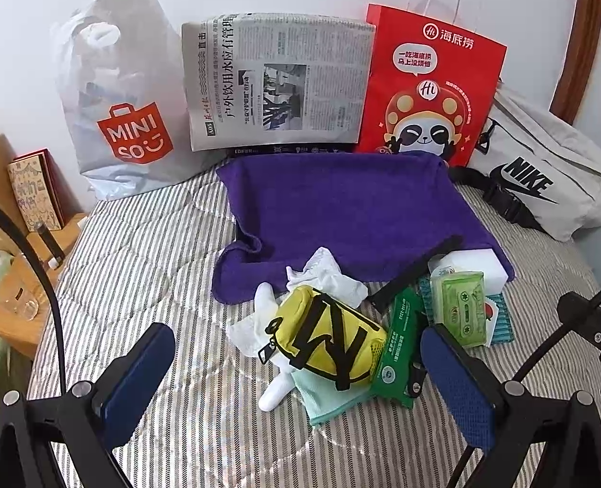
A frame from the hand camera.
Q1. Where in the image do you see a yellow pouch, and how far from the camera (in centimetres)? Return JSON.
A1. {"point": [327, 340], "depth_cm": 24.2}

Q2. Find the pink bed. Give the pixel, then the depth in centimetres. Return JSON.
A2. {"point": null, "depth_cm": null}

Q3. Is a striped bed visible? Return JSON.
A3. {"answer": true}

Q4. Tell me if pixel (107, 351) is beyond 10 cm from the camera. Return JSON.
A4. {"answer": true}

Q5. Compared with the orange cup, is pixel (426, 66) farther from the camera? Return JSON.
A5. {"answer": null}

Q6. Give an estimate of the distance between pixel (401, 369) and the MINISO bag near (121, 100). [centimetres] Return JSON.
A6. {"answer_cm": 41.9}

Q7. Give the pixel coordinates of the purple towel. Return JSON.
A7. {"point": [352, 206]}

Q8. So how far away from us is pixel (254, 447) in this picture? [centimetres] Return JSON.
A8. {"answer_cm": 20.5}

